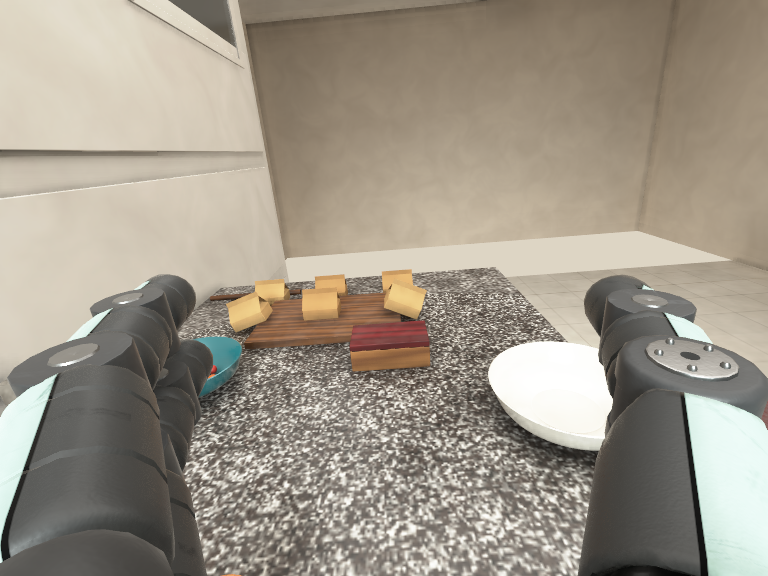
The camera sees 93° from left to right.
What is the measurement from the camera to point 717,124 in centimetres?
393.2

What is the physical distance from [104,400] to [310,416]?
64.2 cm

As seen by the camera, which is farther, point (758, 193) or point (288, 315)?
point (758, 193)

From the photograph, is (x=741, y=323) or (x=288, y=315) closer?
(x=288, y=315)

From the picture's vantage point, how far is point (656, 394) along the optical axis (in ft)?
0.249

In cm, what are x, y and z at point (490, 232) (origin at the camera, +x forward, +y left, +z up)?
(534.4, -156.7, 81.7)

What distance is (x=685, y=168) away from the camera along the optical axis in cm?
439.6

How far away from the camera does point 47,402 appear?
0.216ft

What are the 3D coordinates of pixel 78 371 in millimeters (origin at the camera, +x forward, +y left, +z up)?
(75, 63, -17)

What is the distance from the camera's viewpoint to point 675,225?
15.144 ft

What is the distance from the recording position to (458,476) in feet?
1.704

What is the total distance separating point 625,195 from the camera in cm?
515.3

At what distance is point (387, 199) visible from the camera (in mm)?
5183

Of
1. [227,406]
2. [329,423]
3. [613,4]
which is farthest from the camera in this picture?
[613,4]

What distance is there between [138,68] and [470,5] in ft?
15.403

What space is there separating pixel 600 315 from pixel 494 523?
42.9 centimetres

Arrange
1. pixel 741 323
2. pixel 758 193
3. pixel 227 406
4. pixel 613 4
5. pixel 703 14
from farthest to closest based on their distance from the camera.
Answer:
pixel 613 4 > pixel 703 14 > pixel 758 193 > pixel 741 323 > pixel 227 406

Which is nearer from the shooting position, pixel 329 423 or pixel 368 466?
pixel 368 466

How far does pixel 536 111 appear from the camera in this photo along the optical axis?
4781 millimetres

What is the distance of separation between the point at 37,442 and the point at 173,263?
1224 mm

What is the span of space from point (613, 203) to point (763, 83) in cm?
192.9

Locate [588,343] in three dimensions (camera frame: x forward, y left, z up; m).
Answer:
(2.559, -1.441, -0.391)

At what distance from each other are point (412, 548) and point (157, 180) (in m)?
1.140
